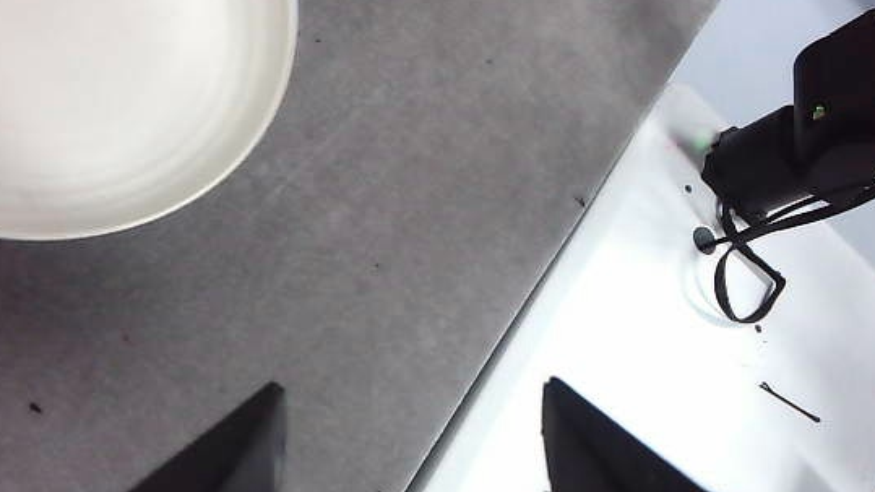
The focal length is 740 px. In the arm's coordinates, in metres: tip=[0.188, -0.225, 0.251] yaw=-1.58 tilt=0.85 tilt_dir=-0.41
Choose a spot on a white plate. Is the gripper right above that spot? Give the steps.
White plate: pixel (64, 30)
Where the gripper would land: (206, 491)
Error right in the image ≈ -0.080 m
Error up in the image ≈ 0.153 m
Image right, in the arm's axes = (cos(yaw), sin(yaw)) = (cos(-1.58), sin(-1.58)) = (-0.009, -1.000)
Image up, in the arm's axes = (-sin(yaw), cos(yaw)) = (1.000, -0.009)
Move = error right × image right + error up × image up = -0.080 × (-0.009, -1.000) + 0.153 × (1.000, -0.009) = (0.154, 0.079) m
Target = tip + move = (0.188, -0.225) + (0.154, 0.079) = (0.342, -0.146) m
Length of the move = √(0.154² + 0.079²) = 0.173 m
Lined up (within 0.02 m)? 0.173 ≥ 0.02, so no
